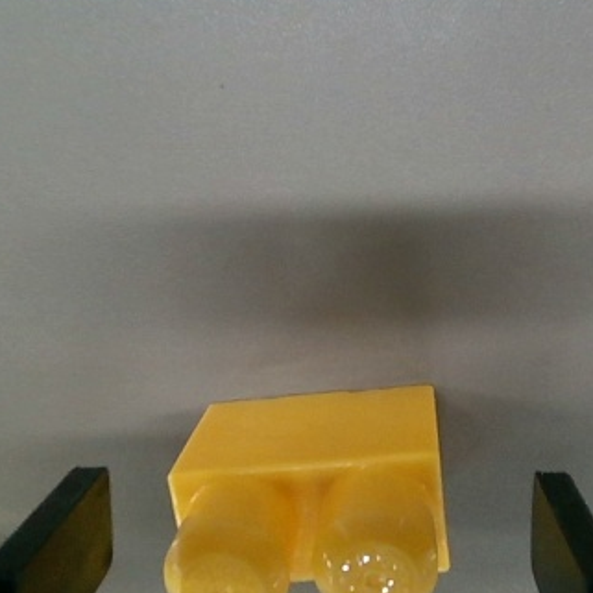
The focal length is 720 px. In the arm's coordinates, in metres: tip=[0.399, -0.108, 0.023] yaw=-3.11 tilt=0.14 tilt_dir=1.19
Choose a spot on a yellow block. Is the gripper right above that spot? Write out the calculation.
Yellow block: pixel (324, 447)
Where the gripper would land: (324, 487)
Gap right in the picture ≈ -0.001 m
Gap up in the picture ≈ 0.006 m
Picture right, in the arm's axes = (cos(yaw), sin(yaw)) = (cos(-3.11), sin(-3.11)) = (-1.000, -0.032)
Picture up, in the arm's axes = (-sin(yaw), cos(yaw)) = (0.032, -1.000)
Move = gap right * picture right + gap up * picture up = -0.001 * (-1.000, -0.032) + 0.006 * (0.032, -1.000) = (0.001, -0.006) m
Goal = tip + move = (0.399, -0.108) + (0.001, -0.006) = (0.400, -0.114) m
Distance to move = sqrt(0.001^2 + (-0.006)^2) = 0.006 m
Lined up (within 0.02 m)? 0.006 < 0.02, so yes
